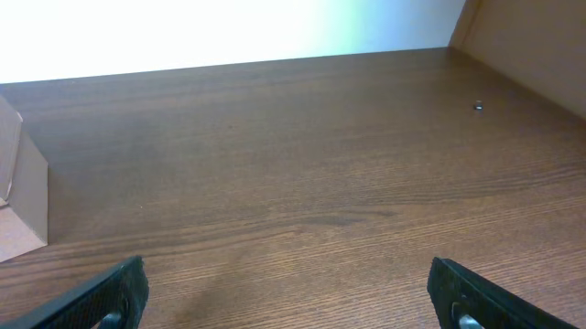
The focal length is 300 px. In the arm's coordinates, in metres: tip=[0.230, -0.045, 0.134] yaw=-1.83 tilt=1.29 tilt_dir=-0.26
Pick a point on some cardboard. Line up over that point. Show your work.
Cardboard: pixel (23, 163)
Where the gripper would land: below the image
Error right in the image ≈ -0.256 m
Error up in the image ≈ 0.162 m
Image right, in the arm's axes = (cos(yaw), sin(yaw)) = (cos(-1.83), sin(-1.83)) = (-0.256, -0.967)
Image up, in the arm's axes = (-sin(yaw), cos(yaw)) = (0.967, -0.256)
Move = error right * image right + error up * image up = -0.256 * (-0.256, -0.967) + 0.162 * (0.967, -0.256) = (0.222, 0.206) m
New position = tip + move = (0.230, -0.045) + (0.222, 0.206) = (0.452, 0.161) m
Distance to move = sqrt(0.222^2 + 0.206^2) = 0.303 m
Lined up to begin with (within 0.02 m)? 0.303 >= 0.02, so no
